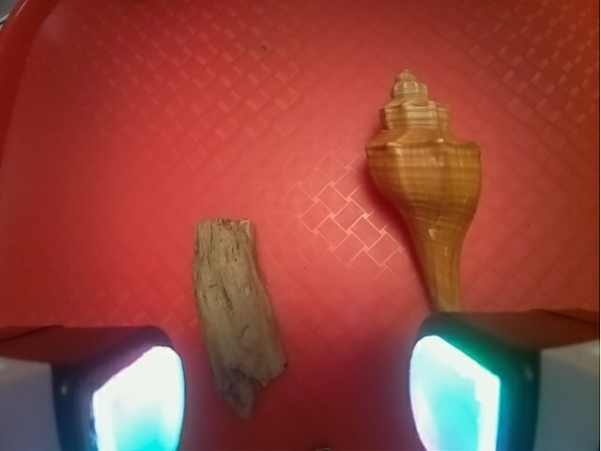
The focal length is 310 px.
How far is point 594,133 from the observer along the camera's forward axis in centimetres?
10.1

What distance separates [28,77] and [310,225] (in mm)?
155

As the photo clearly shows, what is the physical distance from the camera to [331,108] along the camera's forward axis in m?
0.114

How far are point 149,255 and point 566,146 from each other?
0.159 metres

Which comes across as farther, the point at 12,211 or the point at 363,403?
the point at 12,211

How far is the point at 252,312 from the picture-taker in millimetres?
98

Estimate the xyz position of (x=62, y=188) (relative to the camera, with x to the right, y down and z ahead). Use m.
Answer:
(-0.095, -0.018, 0.126)

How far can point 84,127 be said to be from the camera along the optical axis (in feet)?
0.421

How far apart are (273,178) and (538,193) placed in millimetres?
93

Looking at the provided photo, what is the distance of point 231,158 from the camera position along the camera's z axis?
0.117 meters

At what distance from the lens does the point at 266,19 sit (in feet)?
0.403

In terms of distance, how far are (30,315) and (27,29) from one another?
0.143 meters

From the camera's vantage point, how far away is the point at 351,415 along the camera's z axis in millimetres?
100

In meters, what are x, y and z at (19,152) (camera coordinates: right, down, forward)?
(-0.123, -0.036, 0.132)

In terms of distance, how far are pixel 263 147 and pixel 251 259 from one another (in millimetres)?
43

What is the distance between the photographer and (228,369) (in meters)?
0.096

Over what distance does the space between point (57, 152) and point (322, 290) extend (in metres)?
0.127

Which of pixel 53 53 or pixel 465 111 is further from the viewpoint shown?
pixel 53 53

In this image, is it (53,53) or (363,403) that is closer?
(363,403)

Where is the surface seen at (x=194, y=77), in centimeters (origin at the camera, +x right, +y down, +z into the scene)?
(-3.7, -6.2, 12.4)

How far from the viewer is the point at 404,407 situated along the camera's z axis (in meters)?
0.099
